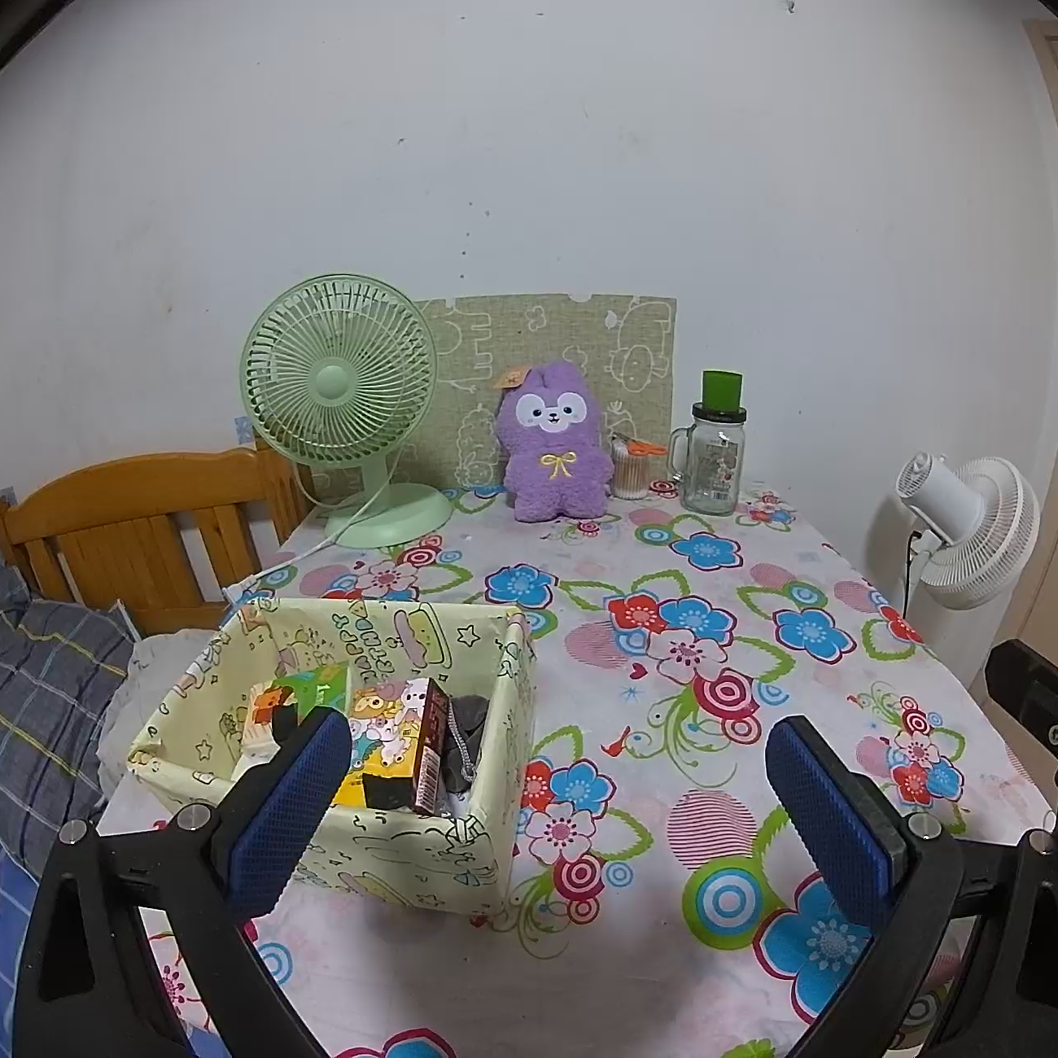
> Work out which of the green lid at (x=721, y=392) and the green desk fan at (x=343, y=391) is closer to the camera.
The green desk fan.
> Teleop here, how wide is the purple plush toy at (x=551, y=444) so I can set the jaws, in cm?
About 12cm across.
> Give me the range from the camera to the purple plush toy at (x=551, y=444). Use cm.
I'd say 61cm.
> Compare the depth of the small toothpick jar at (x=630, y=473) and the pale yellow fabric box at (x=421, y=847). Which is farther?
The small toothpick jar is further.
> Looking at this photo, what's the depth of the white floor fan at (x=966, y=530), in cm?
63cm or so.
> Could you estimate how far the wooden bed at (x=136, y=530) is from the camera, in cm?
It's 68cm away.
